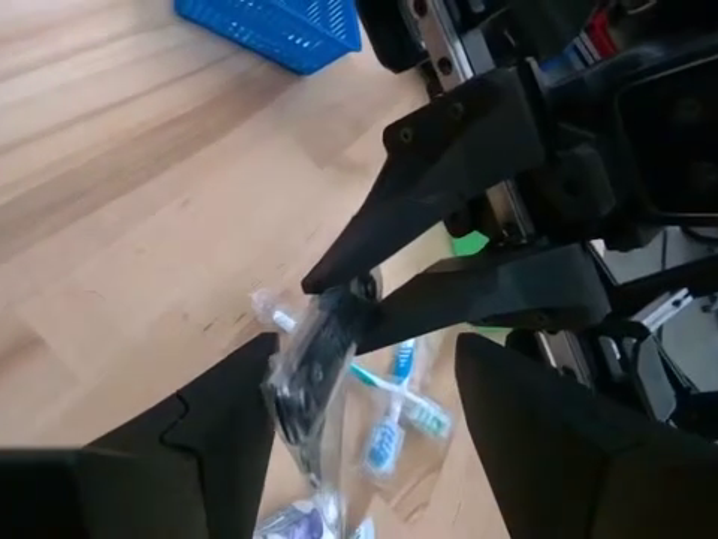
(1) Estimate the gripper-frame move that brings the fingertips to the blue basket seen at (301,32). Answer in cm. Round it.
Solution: left 3; up 10; forward 32
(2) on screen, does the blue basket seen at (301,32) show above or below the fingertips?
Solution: above
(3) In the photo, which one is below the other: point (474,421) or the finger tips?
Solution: point (474,421)
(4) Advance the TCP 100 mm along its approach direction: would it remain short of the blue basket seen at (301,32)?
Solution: yes
